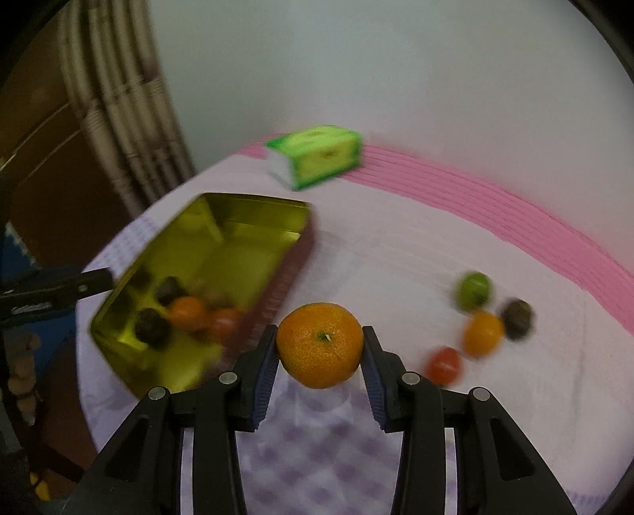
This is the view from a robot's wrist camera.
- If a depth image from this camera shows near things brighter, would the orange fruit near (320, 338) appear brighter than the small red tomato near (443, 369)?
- Yes
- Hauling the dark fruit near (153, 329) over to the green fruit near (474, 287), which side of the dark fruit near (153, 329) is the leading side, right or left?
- Right
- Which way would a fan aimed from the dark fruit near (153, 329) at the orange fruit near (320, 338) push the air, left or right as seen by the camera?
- Right
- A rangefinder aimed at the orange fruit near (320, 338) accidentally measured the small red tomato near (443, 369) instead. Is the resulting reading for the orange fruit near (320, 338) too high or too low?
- Too high
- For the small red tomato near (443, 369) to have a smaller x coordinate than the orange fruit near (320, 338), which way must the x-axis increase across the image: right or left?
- Left
